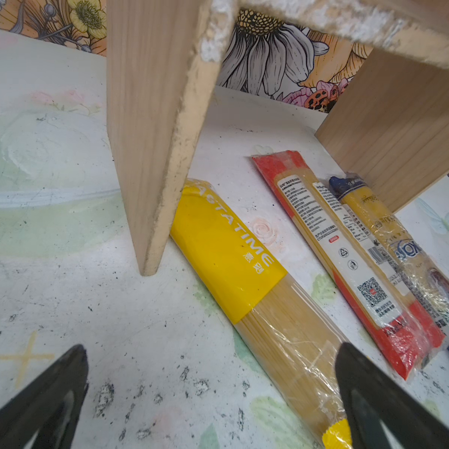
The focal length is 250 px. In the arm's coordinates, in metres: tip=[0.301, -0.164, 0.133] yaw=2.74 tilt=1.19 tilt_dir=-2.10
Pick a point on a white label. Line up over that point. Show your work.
White label: pixel (380, 304)
Spot straight below the gripper: (159, 404)
Error right in the picture ≈ 0.217 m
Error up in the picture ≈ 0.082 m
Picture right, in the arm's axes = (cos(yaw), sin(yaw)) = (cos(2.74), sin(2.74)) = (-0.920, 0.391)
Picture up, in the arm's axes = (-sin(yaw), cos(yaw)) = (-0.391, -0.920)
Move = error right × picture right + error up × picture up = 0.217 × (-0.920, 0.391) + 0.082 × (-0.391, -0.920) = (-0.232, 0.009) m
New position = tip + move = (0.301, -0.164) + (-0.232, 0.009) = (0.069, -0.155) m
Distance to move = √((-0.232)² + 0.009²) = 0.232 m
Already lined up (within 0.02 m)? 0.232 ≥ 0.02, so no
